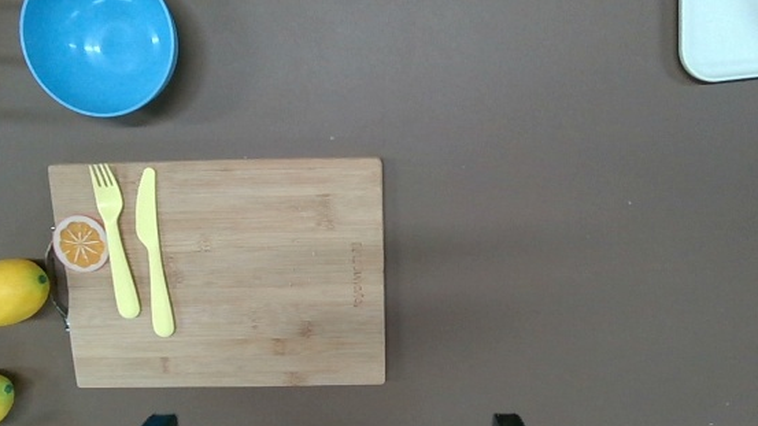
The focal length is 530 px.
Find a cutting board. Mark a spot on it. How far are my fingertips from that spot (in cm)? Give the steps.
Where the fingertips would meet: pixel (336, 425), depth: about 16.4 cm
Cutting board: pixel (243, 274), depth: about 53.8 cm
Ahead = object depth - fingertip depth = 53.8 - 16.4 = 37.4 cm
Right of the fingertips: about -11.8 cm
Down from the fingertips: about -1.2 cm
Total distance = sqrt(ahead^2 + right^2 + down^2) = sqrt(37.4^2 + (-11.8)^2 + (-1.2)^2) = 39.2 cm
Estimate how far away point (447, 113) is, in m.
0.520
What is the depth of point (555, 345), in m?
0.564
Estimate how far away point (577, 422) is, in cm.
58.0
